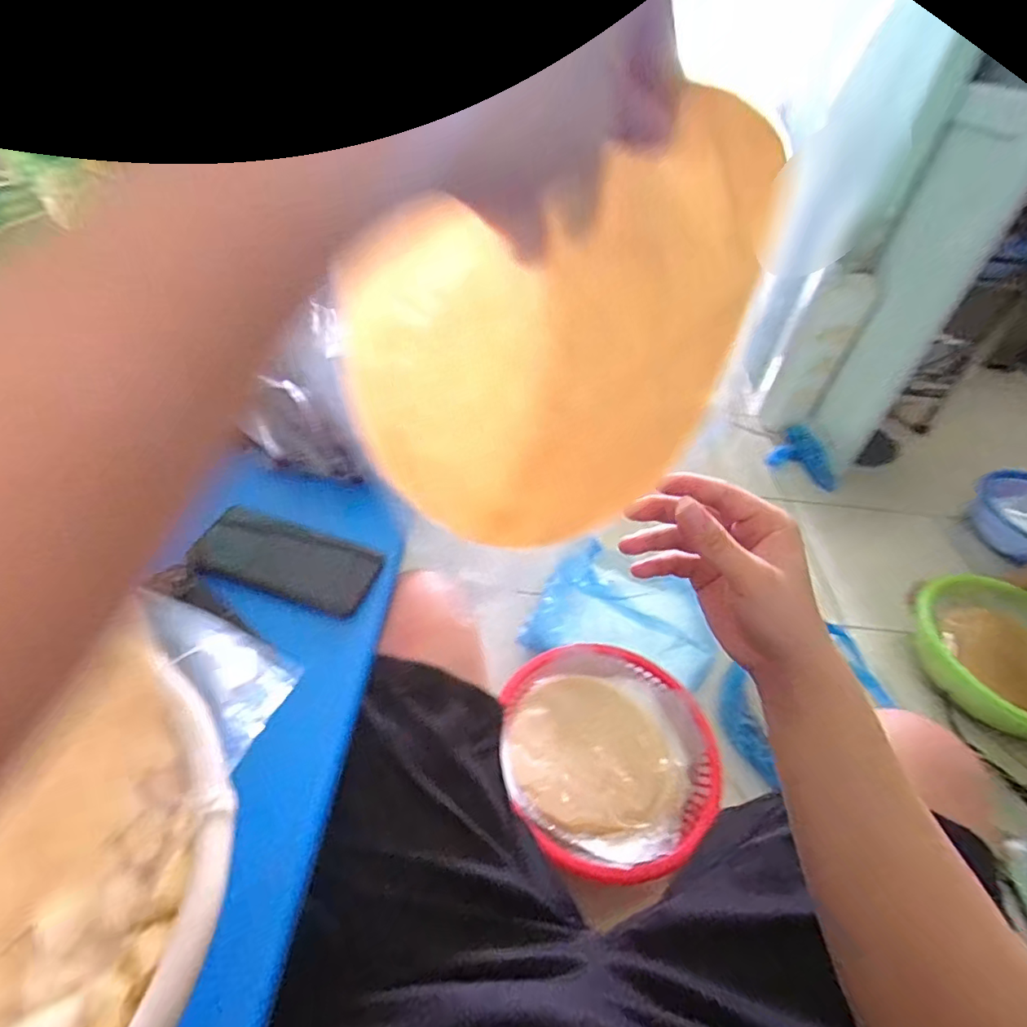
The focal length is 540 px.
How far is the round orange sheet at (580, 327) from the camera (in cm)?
26.1
